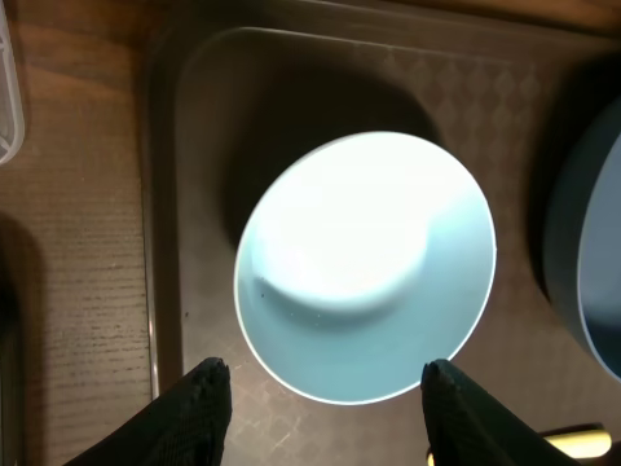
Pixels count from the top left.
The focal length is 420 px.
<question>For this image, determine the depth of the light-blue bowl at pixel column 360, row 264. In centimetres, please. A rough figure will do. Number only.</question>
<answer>22</answer>
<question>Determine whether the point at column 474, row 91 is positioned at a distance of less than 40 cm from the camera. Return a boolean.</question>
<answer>True</answer>
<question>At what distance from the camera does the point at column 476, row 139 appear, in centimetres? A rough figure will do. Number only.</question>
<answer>23</answer>
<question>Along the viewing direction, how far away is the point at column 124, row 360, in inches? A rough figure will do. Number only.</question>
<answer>8</answer>
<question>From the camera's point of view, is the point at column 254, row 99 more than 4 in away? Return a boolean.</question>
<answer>True</answer>
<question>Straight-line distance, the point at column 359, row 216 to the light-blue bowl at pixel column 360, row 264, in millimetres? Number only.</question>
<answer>26</answer>
